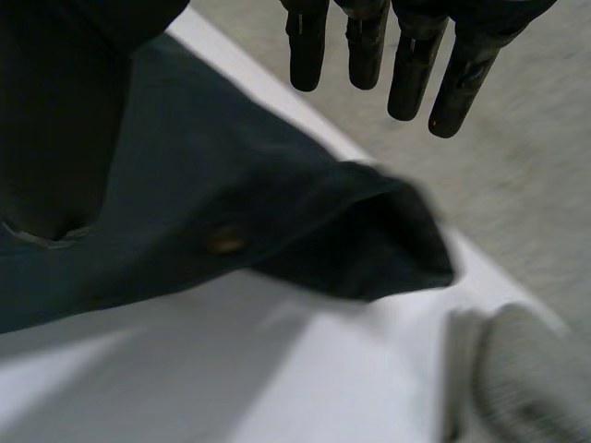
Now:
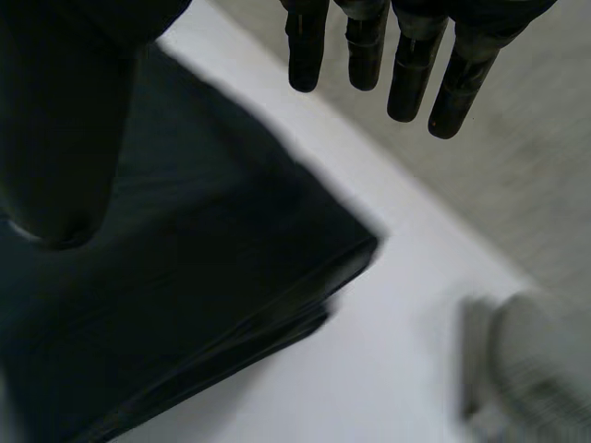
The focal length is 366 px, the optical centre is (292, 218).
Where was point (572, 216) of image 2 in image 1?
[565, 222]
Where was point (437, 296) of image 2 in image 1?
[423, 309]
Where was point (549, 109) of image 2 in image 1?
[540, 112]
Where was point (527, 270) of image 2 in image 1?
[521, 278]
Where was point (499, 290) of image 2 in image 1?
[490, 301]
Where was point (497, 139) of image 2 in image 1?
[487, 144]
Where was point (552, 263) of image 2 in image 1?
[546, 271]
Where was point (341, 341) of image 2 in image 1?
[312, 362]
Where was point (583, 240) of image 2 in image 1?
[577, 247]
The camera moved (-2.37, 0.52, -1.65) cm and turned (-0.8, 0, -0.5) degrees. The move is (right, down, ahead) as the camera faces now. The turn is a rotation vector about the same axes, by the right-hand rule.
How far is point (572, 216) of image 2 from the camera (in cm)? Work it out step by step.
Same point in image 1: (565, 222)
Lens distortion: small
Without the rotation = (565, 222) rotated by (0.8, 0, 0.5) degrees = (565, 219)
Disparity in x = 565 - 572 = -7 px, too small to triangulate
Estimated depth ≈ 56.9 cm
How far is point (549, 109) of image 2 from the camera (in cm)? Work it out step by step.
Same point in image 1: (540, 112)
Lens distortion: small
Without the rotation = (540, 112) rotated by (0.8, 0, 0.5) degrees = (542, 109)
Disparity in x = 542 - 549 = -7 px, too small to triangulate
Estimated depth ≈ 53.9 cm
